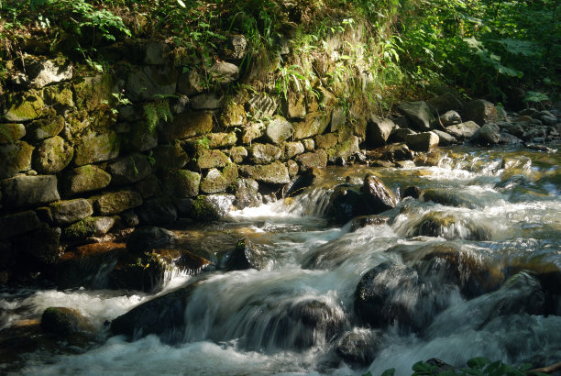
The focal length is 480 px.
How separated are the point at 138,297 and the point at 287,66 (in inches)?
142

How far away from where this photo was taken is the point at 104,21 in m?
4.68

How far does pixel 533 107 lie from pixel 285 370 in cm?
879

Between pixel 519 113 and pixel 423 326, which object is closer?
pixel 423 326

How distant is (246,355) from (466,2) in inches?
379

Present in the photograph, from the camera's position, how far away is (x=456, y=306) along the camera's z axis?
350 centimetres

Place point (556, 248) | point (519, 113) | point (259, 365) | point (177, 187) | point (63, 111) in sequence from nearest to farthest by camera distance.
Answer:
point (259, 365) → point (556, 248) → point (63, 111) → point (177, 187) → point (519, 113)

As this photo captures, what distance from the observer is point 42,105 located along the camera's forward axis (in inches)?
180

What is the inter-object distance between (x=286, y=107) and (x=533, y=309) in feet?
13.6

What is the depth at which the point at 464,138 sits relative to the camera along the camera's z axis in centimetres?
833

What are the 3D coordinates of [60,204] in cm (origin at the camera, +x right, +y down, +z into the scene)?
(-216, 17, 475)

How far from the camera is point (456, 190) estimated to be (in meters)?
6.05

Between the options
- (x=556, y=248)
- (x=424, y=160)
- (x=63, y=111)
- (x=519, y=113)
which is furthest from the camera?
(x=519, y=113)

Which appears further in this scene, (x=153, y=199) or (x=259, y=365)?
(x=153, y=199)

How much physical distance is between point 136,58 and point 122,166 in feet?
3.82

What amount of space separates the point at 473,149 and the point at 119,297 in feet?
19.3

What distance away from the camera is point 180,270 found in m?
4.49

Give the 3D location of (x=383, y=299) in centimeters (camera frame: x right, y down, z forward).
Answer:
(76, 82, 355)

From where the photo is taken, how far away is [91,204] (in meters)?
4.99

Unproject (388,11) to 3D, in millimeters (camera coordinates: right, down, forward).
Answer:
(1726, -2828, 7762)

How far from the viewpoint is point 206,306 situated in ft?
12.8

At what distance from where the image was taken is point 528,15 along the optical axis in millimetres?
10297

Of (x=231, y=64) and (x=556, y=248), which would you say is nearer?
(x=556, y=248)
